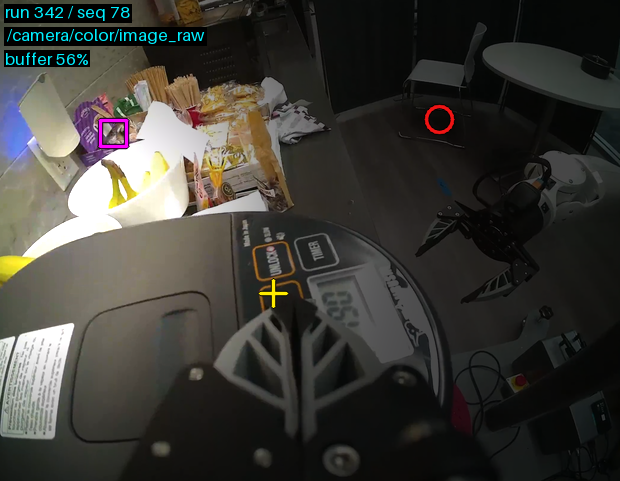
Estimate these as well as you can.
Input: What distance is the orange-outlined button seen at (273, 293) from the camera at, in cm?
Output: 12.7 cm
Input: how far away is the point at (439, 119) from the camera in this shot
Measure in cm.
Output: 260.9 cm
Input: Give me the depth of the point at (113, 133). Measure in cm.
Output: 65.7 cm
